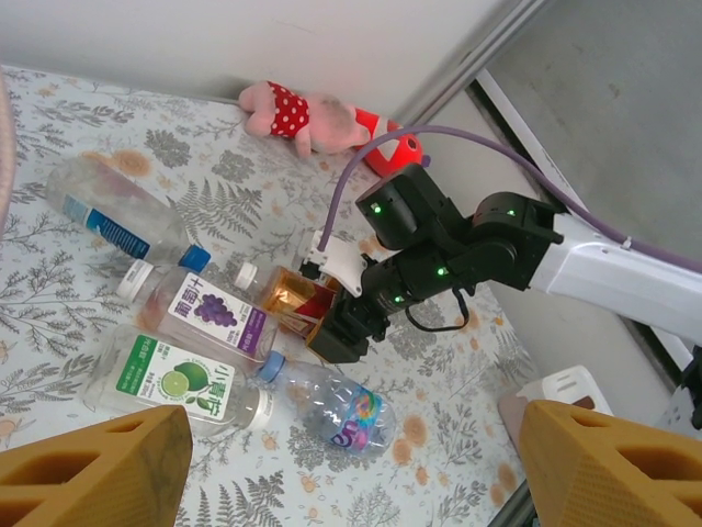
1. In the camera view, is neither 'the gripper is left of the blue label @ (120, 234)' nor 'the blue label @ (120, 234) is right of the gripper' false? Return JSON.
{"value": "no"}
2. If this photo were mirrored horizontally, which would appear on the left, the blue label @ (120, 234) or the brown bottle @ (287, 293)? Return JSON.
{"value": "the brown bottle"}
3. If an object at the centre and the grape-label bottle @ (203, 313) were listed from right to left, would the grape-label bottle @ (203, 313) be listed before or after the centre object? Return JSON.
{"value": "after"}
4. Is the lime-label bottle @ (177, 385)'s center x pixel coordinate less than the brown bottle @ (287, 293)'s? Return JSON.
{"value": "yes"}
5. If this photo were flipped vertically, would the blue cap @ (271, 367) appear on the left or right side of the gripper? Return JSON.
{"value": "left"}
